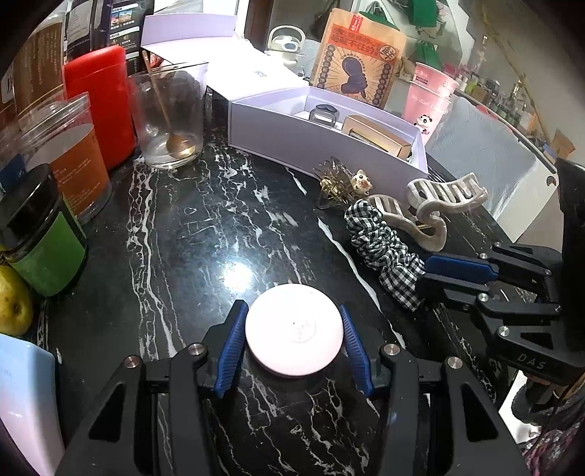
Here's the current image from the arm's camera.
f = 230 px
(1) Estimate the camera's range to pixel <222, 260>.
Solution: ~148 millimeters
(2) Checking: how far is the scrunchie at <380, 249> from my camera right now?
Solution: ~146 millimeters
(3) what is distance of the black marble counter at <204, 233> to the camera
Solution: ~160 millimeters
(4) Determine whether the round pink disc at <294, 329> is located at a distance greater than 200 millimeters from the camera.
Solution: No
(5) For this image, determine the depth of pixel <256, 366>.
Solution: ~109 millimeters
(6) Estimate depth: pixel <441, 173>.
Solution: ~335 millimeters
